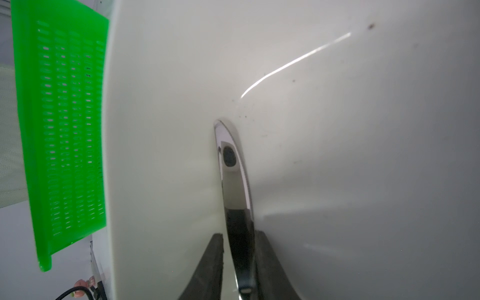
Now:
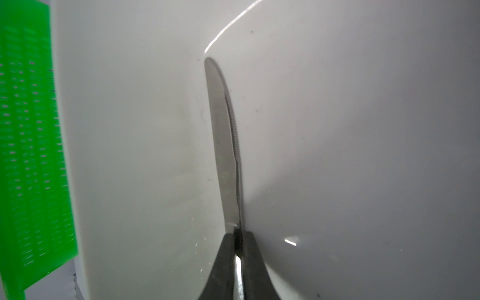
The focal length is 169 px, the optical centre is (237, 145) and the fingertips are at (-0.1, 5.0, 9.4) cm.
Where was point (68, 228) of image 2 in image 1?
[91, 208]
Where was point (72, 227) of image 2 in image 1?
[93, 207]
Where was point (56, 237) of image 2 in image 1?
[80, 214]
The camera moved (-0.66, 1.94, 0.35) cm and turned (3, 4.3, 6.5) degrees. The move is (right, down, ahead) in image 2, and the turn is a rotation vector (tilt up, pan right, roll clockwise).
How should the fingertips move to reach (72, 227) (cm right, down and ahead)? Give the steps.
In image 1: (93, 207)
Lens distortion: small, but non-square pixels can throw off triangulation
Depth by eye ≈ 22.7 cm
Right of the camera ≈ -22.3 cm
Down from the camera ≈ 10.4 cm
From the fingertips = (right, down, depth) - fingertips = (-22.3, 10.4, 22.7) - (-0.1, 5.0, 9.4) = (-22.2, 5.4, 13.3) cm
Between the fingers? no
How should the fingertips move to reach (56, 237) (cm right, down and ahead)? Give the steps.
In image 1: (80, 214)
Lens distortion: small
Corrected for the turn = (80, 214) rotated by (-3, -4.3, -6.5) degrees = (60, 251)
Shift in y = 251 - 237 = 14 px
Pixels from centre = 251 - 145 = 106 px
Depth = (focal length × move down - pixels from centre × move ahead) / shift = (169 × 1.94 - 106 × 0.35) / 14 = (327.86 - 37.1) / 14 = 290.76 / 14 = 20.8 cm
Right of the camera ≈ -22.4 cm
Down from the camera ≈ 10.7 cm
From the fingertips = (right, down, depth) - fingertips = (-22.4, 10.7, 20.8) - (-0.1, 5.0, 9.4) = (-22.3, 5.7, 11.4) cm
Between the fingers? no
